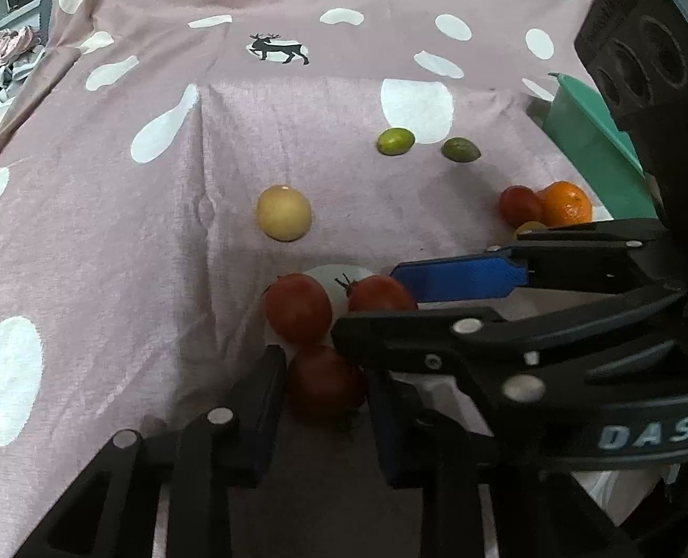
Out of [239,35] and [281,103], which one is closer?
[281,103]

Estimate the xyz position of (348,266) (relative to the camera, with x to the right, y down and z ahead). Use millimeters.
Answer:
(2, -6, 158)

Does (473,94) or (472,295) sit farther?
(473,94)

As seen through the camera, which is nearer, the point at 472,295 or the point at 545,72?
the point at 472,295

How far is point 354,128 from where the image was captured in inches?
8.32

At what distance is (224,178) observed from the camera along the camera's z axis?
152 millimetres

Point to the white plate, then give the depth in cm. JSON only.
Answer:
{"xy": [327, 274], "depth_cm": 15.4}

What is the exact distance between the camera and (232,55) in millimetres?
250

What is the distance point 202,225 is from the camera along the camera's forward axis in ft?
0.420

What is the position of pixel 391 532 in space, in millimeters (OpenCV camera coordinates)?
(19, 94, 92)

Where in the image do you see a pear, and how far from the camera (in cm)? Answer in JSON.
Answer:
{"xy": [284, 212], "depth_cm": 14.5}

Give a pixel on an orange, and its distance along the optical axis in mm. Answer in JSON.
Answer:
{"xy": [566, 202], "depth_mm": 175}

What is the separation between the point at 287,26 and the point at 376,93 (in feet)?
0.854

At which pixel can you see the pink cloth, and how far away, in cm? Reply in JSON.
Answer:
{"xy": [116, 246], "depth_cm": 13.6}

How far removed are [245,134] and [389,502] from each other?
0.209 metres

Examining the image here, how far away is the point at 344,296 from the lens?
0.149m

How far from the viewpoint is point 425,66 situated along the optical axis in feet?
1.042

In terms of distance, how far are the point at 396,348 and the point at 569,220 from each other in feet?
0.570

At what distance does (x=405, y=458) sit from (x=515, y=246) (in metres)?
0.095

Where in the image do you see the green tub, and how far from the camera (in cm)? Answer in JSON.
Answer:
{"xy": [585, 126], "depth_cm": 18.1}

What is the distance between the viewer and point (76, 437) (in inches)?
3.29

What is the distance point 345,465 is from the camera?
0.105m
